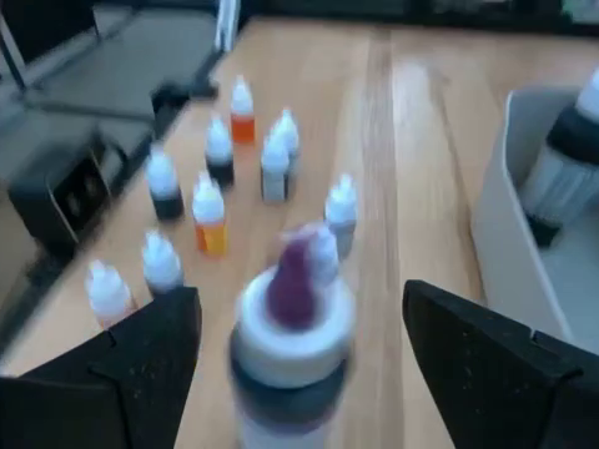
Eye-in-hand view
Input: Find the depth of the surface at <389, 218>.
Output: 26.5cm
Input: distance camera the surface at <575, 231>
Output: 26.1cm
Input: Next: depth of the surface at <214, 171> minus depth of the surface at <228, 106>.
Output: -9.5cm
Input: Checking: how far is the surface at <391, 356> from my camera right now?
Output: 19.5cm
